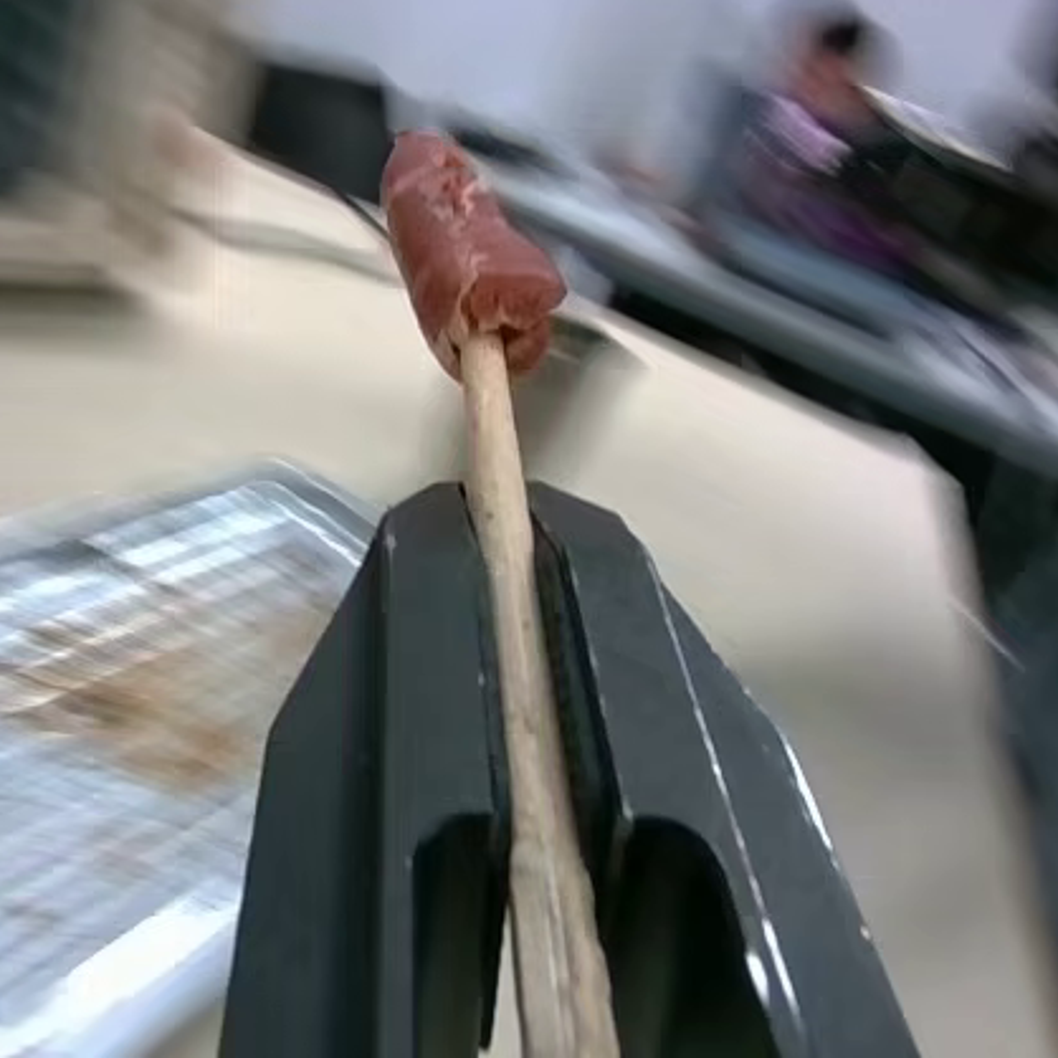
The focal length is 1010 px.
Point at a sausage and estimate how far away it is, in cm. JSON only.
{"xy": [477, 279], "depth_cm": 12.4}
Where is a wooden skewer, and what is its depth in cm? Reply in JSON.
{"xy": [565, 1018], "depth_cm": 5.8}
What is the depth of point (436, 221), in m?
0.141
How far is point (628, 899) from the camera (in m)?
0.062
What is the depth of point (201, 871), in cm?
19.7
